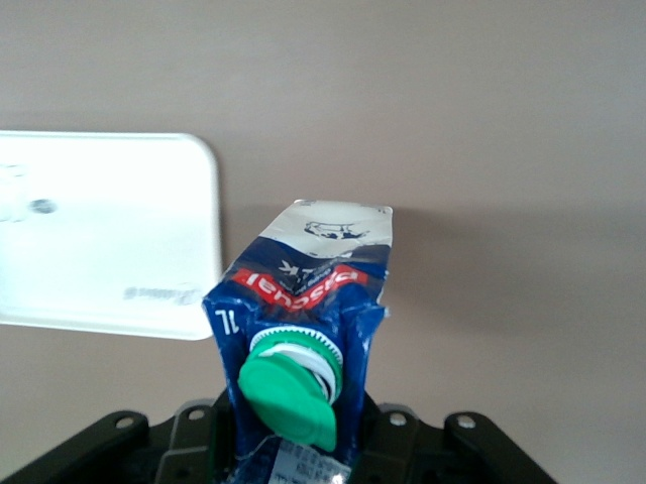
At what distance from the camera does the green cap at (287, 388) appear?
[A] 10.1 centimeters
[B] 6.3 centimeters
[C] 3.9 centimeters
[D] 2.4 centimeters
A
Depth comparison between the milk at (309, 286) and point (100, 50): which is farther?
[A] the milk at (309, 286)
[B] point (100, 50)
B
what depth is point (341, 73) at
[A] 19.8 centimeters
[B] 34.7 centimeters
B
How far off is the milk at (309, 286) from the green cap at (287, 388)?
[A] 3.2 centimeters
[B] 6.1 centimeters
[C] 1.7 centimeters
A
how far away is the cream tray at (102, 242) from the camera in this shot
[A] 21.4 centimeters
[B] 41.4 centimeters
B
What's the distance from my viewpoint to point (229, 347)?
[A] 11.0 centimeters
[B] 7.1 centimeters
A
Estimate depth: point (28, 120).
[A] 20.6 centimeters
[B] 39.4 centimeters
B
